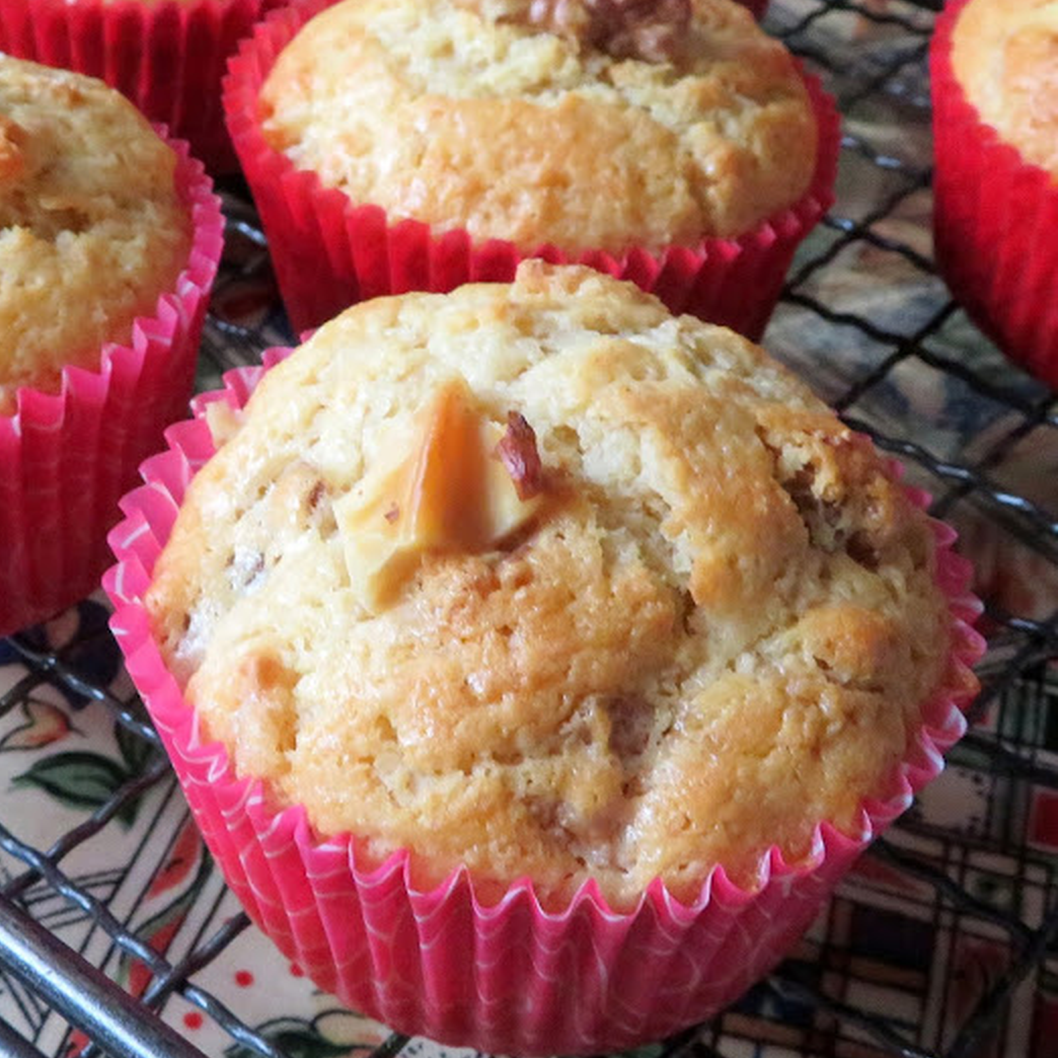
Q1. need width of the pink paper cupcake liner near (x=463, y=931)
Use millimeters. Just the number.
A1. 59

Q2. Would the muffin near (x=540, y=657) go between two walls 200 mm apart?
A2. yes

Q3. Guess how far the muffin near (x=540, y=657) is from the lens. Use millimeters. Just the number.
A3. 173

